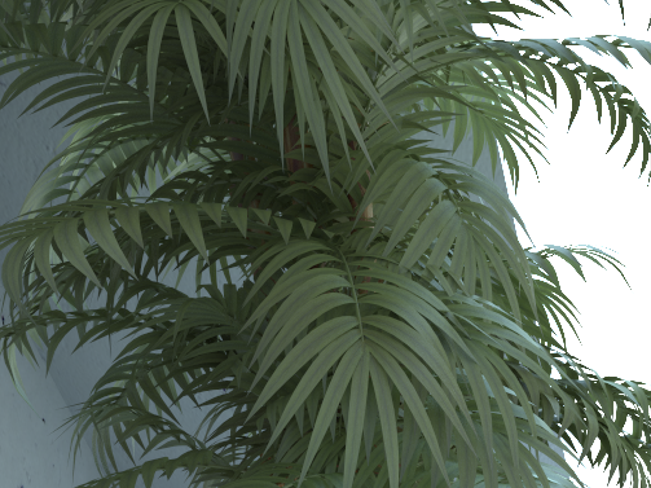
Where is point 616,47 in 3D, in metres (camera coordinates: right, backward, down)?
(0.30, -1.20, -0.20)

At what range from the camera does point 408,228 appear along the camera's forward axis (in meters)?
0.92

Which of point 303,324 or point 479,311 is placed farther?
point 479,311

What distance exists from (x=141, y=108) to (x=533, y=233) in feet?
4.72

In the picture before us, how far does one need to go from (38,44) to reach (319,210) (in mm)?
310

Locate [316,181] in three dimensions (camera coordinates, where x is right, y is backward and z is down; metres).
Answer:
(-0.01, -1.08, -0.06)

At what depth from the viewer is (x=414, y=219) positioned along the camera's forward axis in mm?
925

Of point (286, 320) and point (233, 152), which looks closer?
point (286, 320)

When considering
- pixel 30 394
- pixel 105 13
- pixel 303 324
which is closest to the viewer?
pixel 303 324

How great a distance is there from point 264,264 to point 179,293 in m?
0.13

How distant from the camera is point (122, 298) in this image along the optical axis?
48.0 inches

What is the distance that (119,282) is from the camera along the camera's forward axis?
1327mm

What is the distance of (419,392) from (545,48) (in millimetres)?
605

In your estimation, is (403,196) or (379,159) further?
(379,159)

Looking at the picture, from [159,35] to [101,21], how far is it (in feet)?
0.18

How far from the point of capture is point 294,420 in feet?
3.51

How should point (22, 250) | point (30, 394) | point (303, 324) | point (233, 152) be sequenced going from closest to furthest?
point (303, 324) → point (22, 250) → point (233, 152) → point (30, 394)

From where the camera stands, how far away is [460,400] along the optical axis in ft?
2.49

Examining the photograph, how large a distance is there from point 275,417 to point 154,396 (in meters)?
0.38

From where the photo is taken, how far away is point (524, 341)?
0.84 meters

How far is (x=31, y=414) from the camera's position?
2555mm

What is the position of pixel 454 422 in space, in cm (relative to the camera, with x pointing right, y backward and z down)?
(8, -73, 12)

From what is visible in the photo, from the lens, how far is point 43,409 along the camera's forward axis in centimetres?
260
